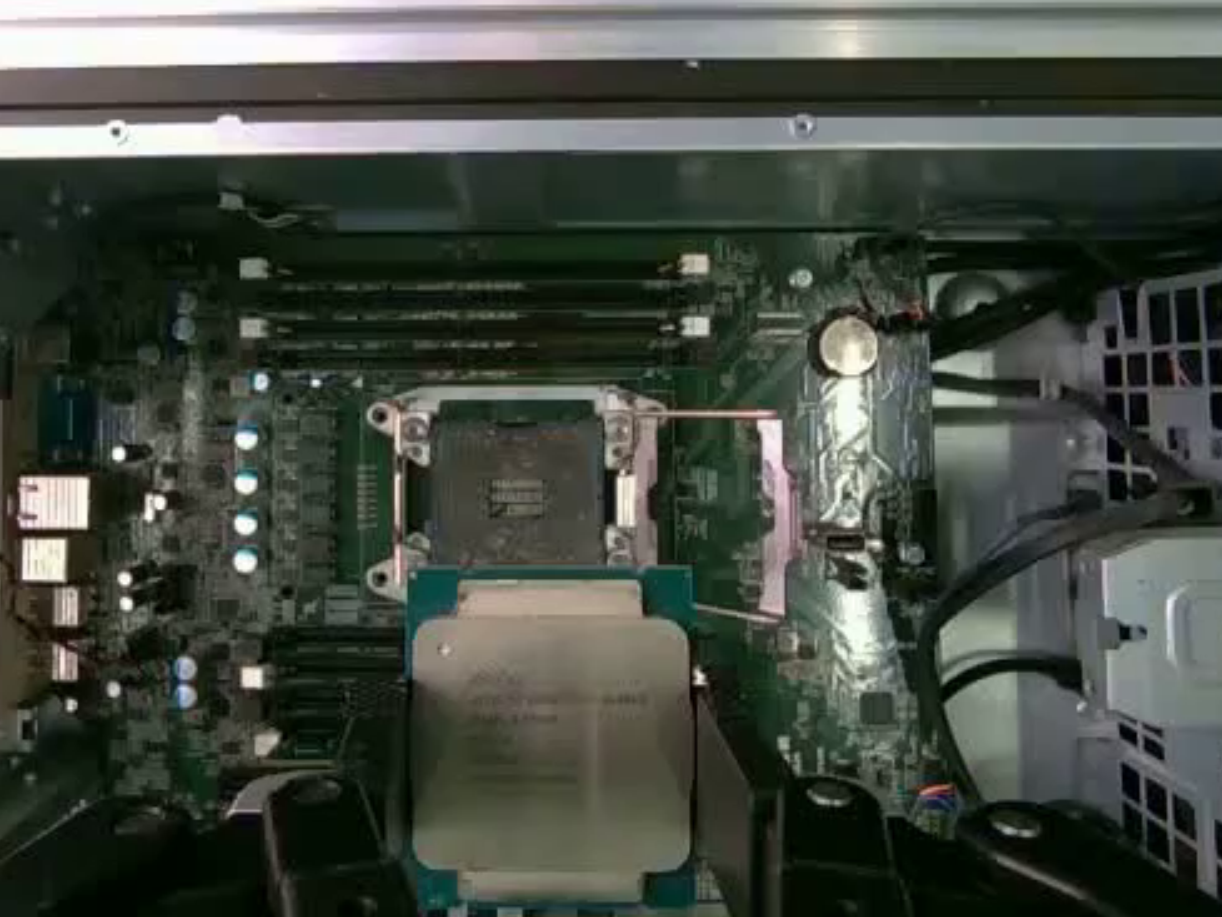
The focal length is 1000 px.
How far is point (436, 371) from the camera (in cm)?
34.4
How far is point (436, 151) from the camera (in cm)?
19.8
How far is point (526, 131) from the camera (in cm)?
19.7
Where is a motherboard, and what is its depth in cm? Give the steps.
Pixel: (306, 418)
Endpoints: (91, 515), (933, 512)
Span in the image = sqrt((933 - 91)^2 + (515 - 512)^2) = 842 px
Physical span: about 28.4 cm
Distance = focal length * physical span / span in the image = 1000 * 28.4 / 842 = 33.7 cm
